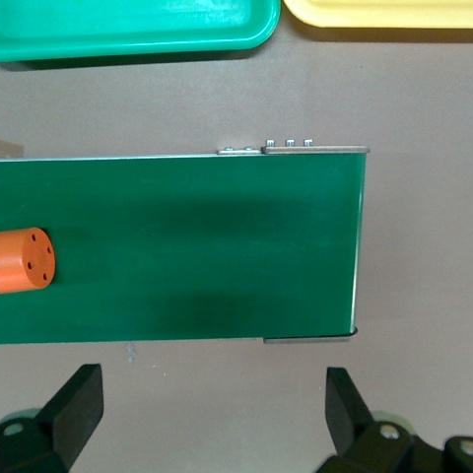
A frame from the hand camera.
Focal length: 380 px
Input: I need the offset from my fingertips to the yellow tray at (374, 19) along my own left/right, up/down and forward/back axes. Measure in cm. Round it. Reply in plain English.
Output: Approximately 12 centimeters to the right, 21 centimeters up and 16 centimeters forward.
